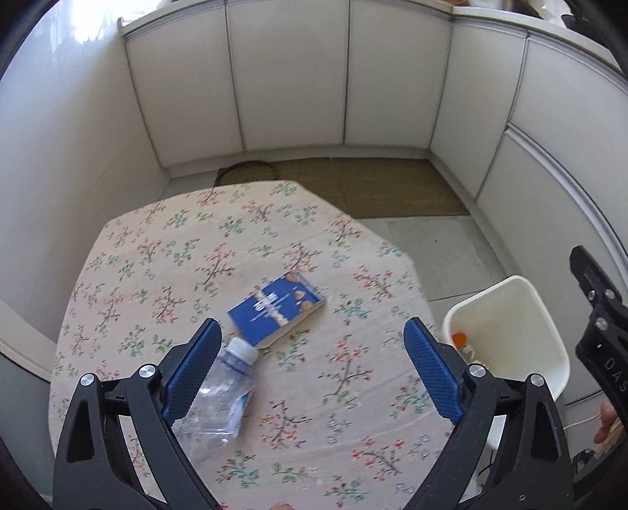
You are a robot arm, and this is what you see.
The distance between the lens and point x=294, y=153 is 948 mm.
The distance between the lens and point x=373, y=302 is 290 mm.
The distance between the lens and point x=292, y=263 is 329 mm.
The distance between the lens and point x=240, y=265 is 320 mm.
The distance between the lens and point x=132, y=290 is 291 mm.
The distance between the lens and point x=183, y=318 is 274 mm.
